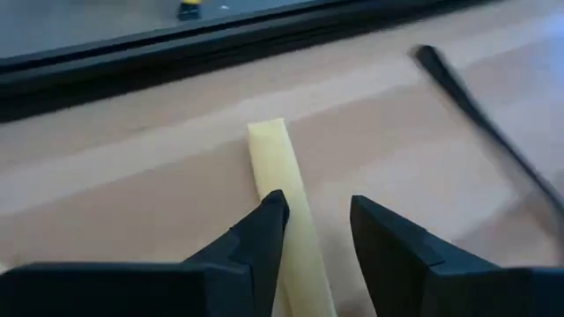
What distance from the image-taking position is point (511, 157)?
15.2 centimetres

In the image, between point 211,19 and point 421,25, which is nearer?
point 211,19

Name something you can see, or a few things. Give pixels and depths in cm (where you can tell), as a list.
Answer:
- pale yellow handle (286, 190)
- slim black handle (480, 119): 16.5 cm

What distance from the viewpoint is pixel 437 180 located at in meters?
0.138

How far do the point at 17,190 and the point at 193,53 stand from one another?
10.4 cm

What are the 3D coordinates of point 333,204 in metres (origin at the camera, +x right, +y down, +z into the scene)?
(0.022, 0.019, 0.125)

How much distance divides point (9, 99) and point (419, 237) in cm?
18.5

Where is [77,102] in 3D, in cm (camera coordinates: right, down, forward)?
(-10.4, -3.0, 14.2)

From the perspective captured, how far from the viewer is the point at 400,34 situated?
0.672 feet

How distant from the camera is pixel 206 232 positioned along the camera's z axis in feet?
0.371

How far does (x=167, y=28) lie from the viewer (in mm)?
154

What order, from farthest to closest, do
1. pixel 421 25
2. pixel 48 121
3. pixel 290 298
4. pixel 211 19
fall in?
pixel 421 25 > pixel 211 19 > pixel 48 121 > pixel 290 298

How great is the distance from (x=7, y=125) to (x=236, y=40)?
0.119 m

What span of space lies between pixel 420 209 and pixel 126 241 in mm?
124

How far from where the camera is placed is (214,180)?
12.6 cm

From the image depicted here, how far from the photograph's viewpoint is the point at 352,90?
0.168m

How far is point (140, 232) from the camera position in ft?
0.362
